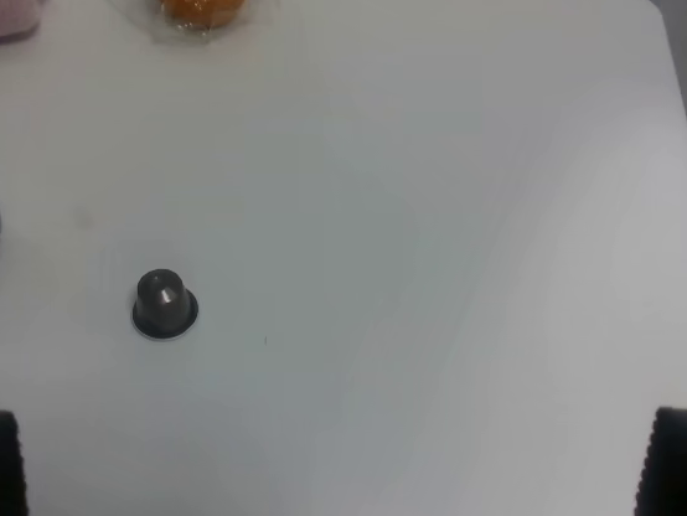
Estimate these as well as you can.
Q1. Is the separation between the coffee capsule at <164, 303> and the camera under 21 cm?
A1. Nope

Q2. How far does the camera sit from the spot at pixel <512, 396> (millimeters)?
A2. 412 mm

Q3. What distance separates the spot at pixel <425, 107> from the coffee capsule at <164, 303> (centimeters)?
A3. 25.0 cm

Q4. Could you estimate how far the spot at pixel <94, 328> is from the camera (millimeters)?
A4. 409 mm

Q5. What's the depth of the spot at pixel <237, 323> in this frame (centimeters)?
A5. 42.0 cm

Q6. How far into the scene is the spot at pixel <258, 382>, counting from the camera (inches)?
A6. 15.7 in

